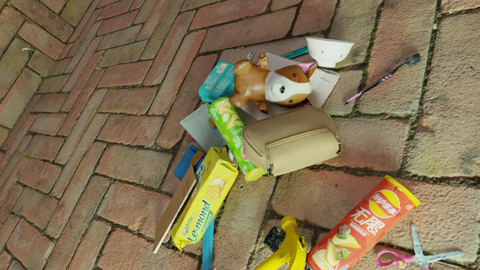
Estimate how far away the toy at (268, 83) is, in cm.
81.0
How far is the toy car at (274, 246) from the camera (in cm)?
69.6
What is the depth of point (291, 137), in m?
0.701
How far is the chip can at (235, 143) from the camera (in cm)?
84.6
